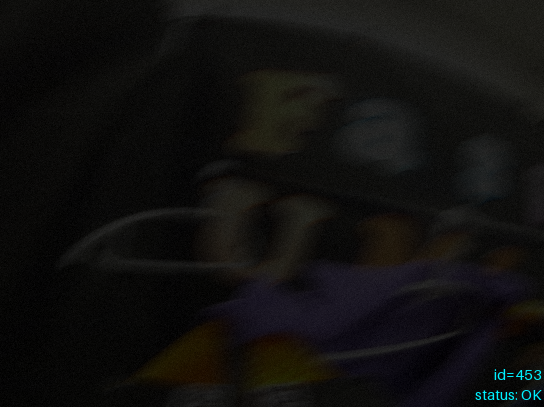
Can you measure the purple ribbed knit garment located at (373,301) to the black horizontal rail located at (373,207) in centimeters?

13.8cm.

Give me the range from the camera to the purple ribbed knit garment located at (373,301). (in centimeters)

17.0cm.

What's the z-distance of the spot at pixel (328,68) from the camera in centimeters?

73.0cm.

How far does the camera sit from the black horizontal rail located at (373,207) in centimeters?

28.0cm.

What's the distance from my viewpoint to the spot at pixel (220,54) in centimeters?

76.2cm.

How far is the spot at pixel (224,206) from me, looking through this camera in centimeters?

69.1cm.

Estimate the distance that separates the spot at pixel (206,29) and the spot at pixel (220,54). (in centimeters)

17.3cm.

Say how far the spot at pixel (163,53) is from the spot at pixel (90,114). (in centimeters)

44.0cm.

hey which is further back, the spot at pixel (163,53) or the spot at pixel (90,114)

The spot at pixel (163,53).

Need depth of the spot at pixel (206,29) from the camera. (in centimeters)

77.5cm.

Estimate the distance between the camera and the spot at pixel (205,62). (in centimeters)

76.9cm.

